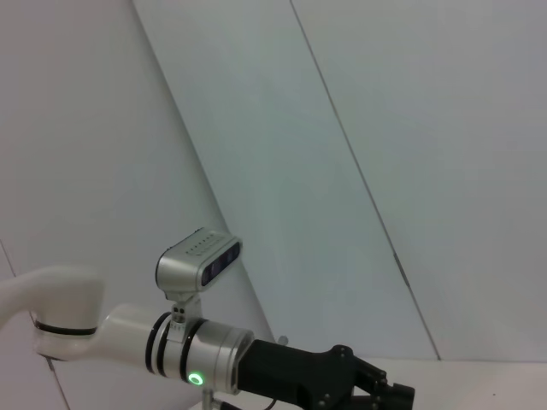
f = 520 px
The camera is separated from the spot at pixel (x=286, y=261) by 86.3 centimetres.
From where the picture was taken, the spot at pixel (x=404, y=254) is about 66.1 centimetres away.
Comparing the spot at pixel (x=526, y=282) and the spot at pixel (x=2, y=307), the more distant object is the spot at pixel (x=526, y=282).
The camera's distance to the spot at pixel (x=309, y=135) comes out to 71.9 centimetres.
